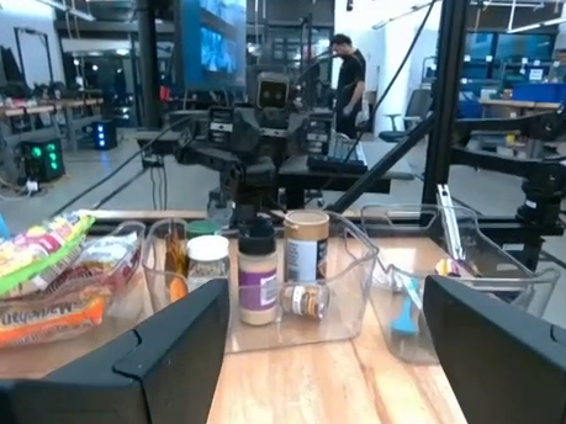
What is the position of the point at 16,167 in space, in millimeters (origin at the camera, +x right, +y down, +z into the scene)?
(-2728, -459, 4092)

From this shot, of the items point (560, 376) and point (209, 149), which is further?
point (209, 149)

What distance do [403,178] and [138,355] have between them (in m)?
0.97

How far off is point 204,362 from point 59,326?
401mm

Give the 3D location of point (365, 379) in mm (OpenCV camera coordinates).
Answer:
(82, 166, 392)

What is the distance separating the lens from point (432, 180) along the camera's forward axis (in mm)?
750

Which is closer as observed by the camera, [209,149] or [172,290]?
[172,290]

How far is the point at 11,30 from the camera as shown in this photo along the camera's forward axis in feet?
14.89

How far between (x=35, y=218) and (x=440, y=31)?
140.70 inches

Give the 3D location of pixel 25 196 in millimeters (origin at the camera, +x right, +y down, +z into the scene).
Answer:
(-2554, -151, 3955)

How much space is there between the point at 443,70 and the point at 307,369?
1.843 feet

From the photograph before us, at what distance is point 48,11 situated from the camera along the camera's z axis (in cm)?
481.8

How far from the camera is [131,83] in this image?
5.07m

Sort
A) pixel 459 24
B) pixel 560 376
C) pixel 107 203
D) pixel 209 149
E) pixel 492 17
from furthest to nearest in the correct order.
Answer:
1. pixel 492 17
2. pixel 107 203
3. pixel 209 149
4. pixel 459 24
5. pixel 560 376

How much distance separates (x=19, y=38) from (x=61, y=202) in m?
2.31

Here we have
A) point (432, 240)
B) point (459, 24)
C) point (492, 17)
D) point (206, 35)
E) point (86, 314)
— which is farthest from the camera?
point (492, 17)

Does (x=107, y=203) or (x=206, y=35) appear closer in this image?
(x=206, y=35)

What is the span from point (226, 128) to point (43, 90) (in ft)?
17.16

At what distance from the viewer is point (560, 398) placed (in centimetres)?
5.9

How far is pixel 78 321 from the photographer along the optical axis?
414 mm

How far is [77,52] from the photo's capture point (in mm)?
4916

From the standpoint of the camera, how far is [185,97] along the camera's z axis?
3.534 feet

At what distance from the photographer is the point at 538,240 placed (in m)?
0.79
